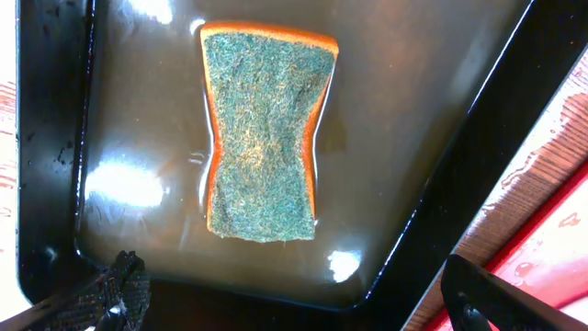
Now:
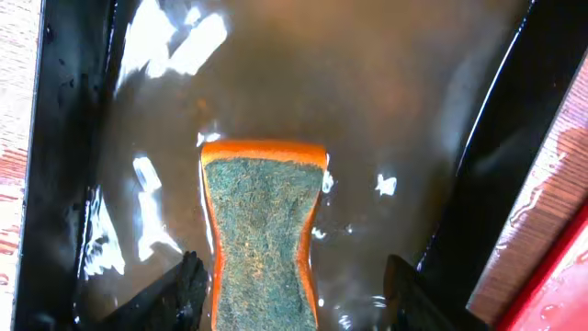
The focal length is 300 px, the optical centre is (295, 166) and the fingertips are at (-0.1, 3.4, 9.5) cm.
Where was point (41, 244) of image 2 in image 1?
[38, 177]
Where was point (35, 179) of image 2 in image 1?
[26, 114]
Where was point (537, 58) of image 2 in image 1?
[559, 13]
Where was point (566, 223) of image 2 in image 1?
[556, 189]
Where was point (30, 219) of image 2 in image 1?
[24, 156]
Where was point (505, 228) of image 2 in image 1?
[496, 188]
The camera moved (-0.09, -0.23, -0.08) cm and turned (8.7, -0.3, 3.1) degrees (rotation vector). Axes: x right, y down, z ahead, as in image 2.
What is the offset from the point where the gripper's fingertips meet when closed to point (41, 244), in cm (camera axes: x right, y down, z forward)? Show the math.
In image 1: (38, 177)
Lens distortion: small
Corrected for the turn = (38, 177) rotated by (-8.7, 0.3, -3.1) degrees = (38, 237)
Shift in y = 237 − 244 = -7 px, too small to triangulate
Estimated depth ≈ 11.7 cm
Right of the camera = (x − centre x) × depth ÷ focal length = (41 − 295) × 11.7 ÷ 300 = -9.9 cm
Down from the camera = (y − centre y) × depth ÷ focal length = (244 − 166) × 11.7 ÷ 300 = 3.0 cm
Offset = (right, down, depth) − fingertips = (-9.9, 3.0, 11.7) − (-0.1, 3.4, 9.5) = (-9.8, -0.4, 2.2) cm
Between the fingers? no
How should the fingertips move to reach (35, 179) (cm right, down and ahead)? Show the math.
In image 1: (26, 114)
Lens distortion: small
Corrected for the turn = (26, 114) rotated by (-8.7, 0.3, -3.1) degrees = (31, 174)
Shift in y = 174 − 179 = -5 px, too small to triangulate
Estimated depth ≈ 10.5 cm
Right of the camera = (x − centre x) × depth ÷ focal length = (35 − 295) × 10.5 ÷ 300 = -9.1 cm
Down from the camera = (y − centre y) × depth ÷ focal length = (179 − 166) × 10.5 ÷ 300 = 0.5 cm
Offset = (right, down, depth) − fingertips = (-9.1, 0.5, 10.5) − (-0.1, 3.4, 9.5) = (-9.0, -2.9, 1.0) cm
Between the fingers? no
